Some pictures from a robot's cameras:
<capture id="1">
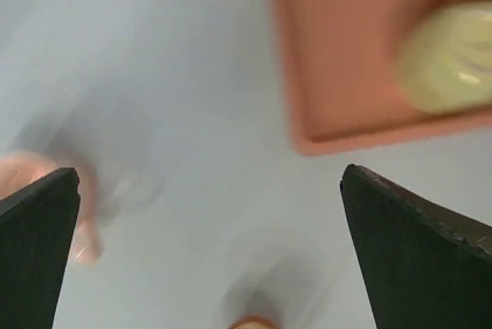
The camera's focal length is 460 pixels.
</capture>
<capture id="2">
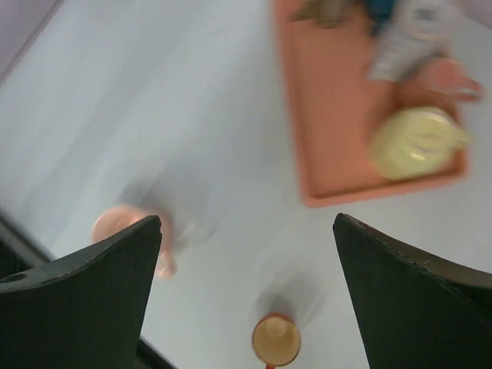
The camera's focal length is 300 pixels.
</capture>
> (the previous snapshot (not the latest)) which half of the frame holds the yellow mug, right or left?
Right
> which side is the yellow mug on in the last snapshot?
Right
